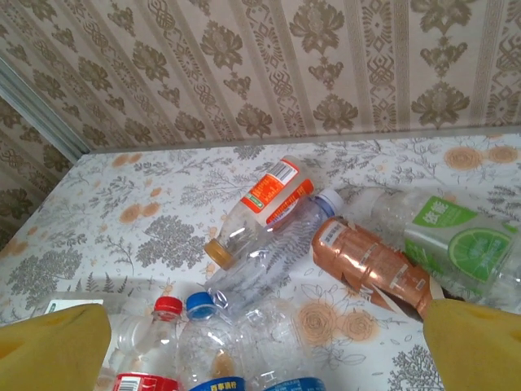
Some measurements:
Question: Right or left — which way should the gripper go to back away from the green-labelled bottle at (456, 241)?
Answer: left

Question: Imagine someone sliding the copper-tinted bottle at (370, 265) over to the green-labelled bottle at (456, 241). Right or left, in the image?
Answer: right

Question: Express, in the camera's frame, the shift needed to bring the orange-labelled bottle at (272, 191) to the location of the green-labelled bottle at (456, 241): left/right, up/down, forward/back.
Answer: right by 15.4 cm; down by 4.3 cm; back by 10.8 cm

